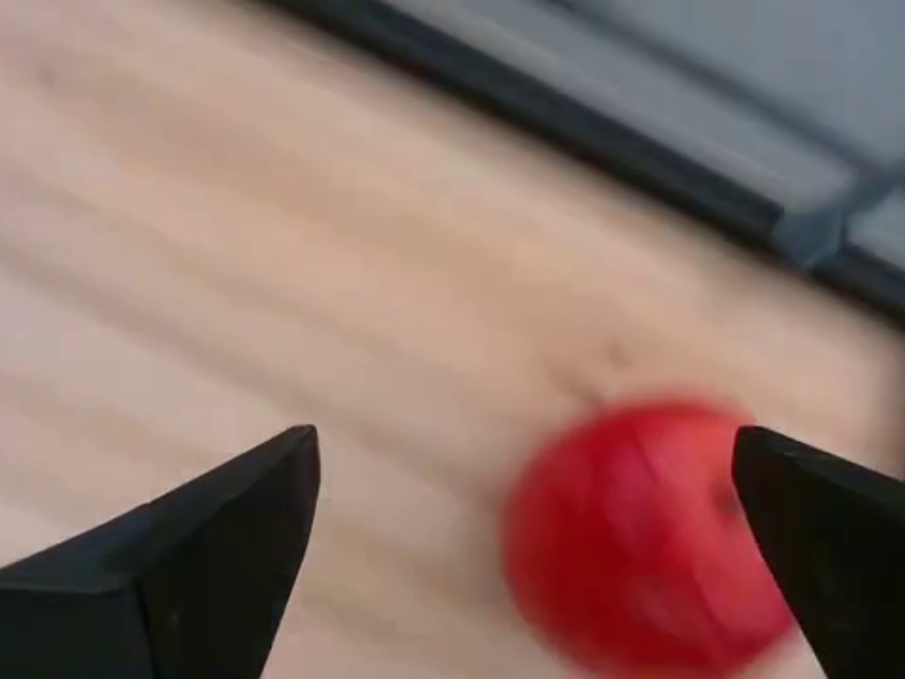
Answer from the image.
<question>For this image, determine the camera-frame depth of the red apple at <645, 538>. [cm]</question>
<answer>14.6 cm</answer>
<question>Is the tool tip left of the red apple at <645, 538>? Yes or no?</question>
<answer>Yes</answer>
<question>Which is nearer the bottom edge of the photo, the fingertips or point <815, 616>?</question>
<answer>Point <815, 616></answer>
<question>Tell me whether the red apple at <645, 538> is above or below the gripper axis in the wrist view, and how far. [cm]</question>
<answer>Down: 3.9 cm</answer>
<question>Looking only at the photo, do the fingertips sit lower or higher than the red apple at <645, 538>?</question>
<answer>Higher</answer>
